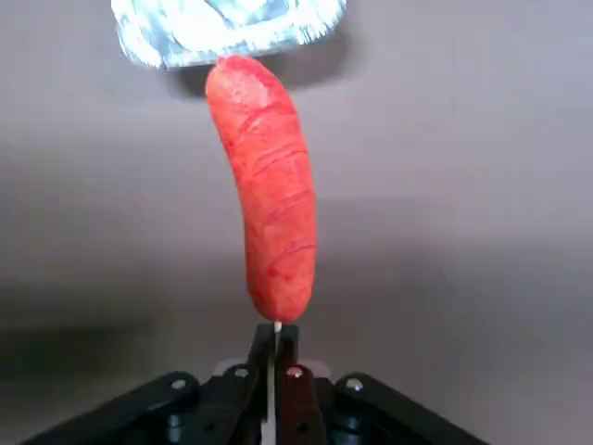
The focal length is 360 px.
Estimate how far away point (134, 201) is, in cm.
31.0
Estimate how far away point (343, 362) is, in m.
0.330
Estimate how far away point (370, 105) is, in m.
0.290
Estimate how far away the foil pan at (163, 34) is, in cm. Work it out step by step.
Real size ≈ 14.3 cm
Opposite edges: (118, 34), (329, 34)
Size in the image = 329 - 118 = 211 px
Depth = focal length × real size / size in the image = 360 × 14.3 / 211 = 24.4 cm
